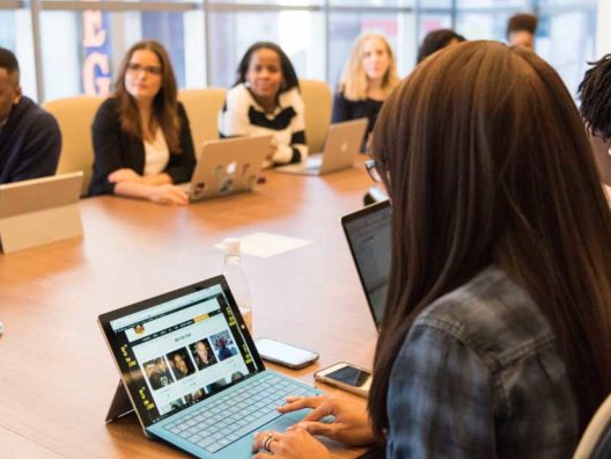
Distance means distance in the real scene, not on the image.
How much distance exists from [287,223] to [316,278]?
653 millimetres

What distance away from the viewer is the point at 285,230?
2855 mm

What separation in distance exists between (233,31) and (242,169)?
3237 millimetres

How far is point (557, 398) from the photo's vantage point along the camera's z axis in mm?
1045

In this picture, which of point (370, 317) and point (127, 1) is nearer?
point (370, 317)

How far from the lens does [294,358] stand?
5.74ft

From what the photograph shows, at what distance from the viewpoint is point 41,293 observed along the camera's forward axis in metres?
2.19

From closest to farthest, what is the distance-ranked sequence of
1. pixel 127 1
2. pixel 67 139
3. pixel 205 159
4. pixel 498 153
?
pixel 498 153
pixel 205 159
pixel 67 139
pixel 127 1

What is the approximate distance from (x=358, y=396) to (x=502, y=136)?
0.71 meters

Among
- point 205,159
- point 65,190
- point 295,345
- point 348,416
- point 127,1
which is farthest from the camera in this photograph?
point 127,1

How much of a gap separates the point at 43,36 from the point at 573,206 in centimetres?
458

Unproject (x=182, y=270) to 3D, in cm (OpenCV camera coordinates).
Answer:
(-33, 11, 239)

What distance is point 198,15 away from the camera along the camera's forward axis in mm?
6035

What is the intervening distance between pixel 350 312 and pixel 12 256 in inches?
41.1

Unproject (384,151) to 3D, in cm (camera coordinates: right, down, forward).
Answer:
(10, -10, 113)

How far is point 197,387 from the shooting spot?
1524 millimetres

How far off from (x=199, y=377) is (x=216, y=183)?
1.85 meters

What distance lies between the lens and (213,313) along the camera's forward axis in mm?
1607

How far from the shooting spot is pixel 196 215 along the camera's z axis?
3085mm

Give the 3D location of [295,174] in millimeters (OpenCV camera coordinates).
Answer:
(-43, -240, 3924)

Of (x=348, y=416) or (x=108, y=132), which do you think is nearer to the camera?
(x=348, y=416)

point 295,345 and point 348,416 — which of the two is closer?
point 348,416

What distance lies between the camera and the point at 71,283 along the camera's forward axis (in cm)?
228
